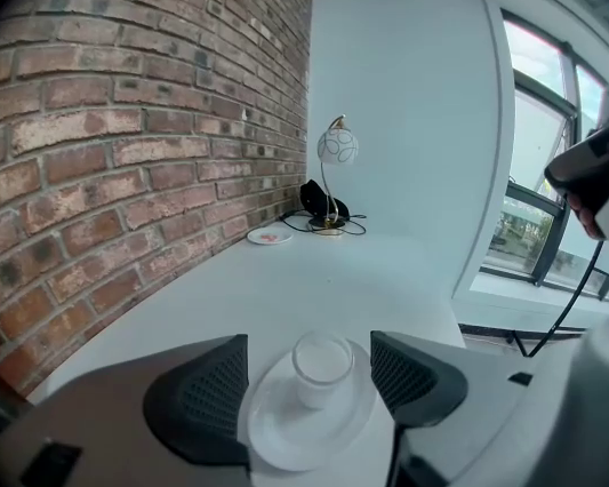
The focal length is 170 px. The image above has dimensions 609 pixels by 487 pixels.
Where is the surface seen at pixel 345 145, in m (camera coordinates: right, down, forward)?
(0.118, -0.291, 0.468)

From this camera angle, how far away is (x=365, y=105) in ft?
2.427

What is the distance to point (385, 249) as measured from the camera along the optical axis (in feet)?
1.743

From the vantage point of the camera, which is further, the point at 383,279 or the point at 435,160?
the point at 435,160

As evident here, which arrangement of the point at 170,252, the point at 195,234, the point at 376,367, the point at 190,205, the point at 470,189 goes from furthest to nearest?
the point at 470,189 > the point at 195,234 > the point at 190,205 > the point at 170,252 > the point at 376,367

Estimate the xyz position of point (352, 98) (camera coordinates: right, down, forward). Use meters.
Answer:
(0.240, -0.766, 0.746)

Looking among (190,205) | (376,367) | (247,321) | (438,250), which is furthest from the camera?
(438,250)

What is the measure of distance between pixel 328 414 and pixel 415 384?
161mm

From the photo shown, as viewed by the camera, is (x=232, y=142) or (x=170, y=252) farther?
(x=232, y=142)

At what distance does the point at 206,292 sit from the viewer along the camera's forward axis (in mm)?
326

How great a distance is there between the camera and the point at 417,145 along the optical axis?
0.727 meters

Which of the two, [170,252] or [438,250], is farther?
[438,250]

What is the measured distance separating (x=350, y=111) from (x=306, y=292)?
93.7 cm

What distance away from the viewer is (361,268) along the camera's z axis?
42.9 cm

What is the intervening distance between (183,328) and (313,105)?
3.614 ft

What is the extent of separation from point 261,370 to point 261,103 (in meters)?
0.734

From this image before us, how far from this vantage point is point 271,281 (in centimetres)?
36.8

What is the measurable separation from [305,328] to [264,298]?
10.5cm

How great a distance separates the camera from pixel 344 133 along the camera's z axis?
465 mm

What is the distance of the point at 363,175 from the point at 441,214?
488 mm

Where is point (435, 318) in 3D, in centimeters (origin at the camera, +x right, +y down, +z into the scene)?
(25.0, 14.1, 26.0)

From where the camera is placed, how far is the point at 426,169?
29.58 inches

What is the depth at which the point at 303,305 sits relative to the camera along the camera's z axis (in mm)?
305
